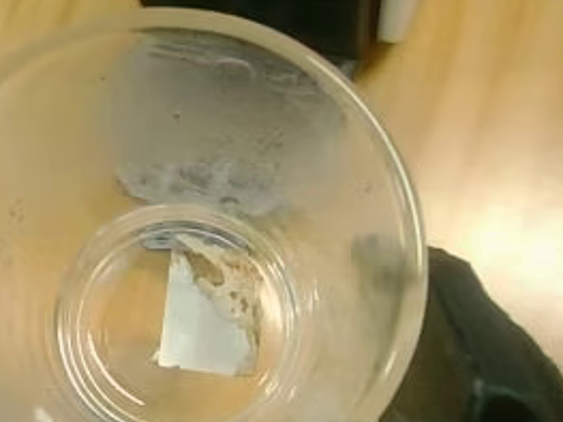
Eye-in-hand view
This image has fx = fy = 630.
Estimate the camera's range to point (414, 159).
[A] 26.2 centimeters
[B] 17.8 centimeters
[A] 26.2 centimeters
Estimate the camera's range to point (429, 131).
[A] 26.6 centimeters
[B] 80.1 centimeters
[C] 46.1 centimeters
[A] 26.6 centimeters
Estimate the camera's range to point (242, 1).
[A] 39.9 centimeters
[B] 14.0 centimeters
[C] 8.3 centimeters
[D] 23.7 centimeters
[D] 23.7 centimeters
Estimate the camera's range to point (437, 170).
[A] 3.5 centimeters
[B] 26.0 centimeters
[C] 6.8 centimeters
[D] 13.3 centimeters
[B] 26.0 centimeters
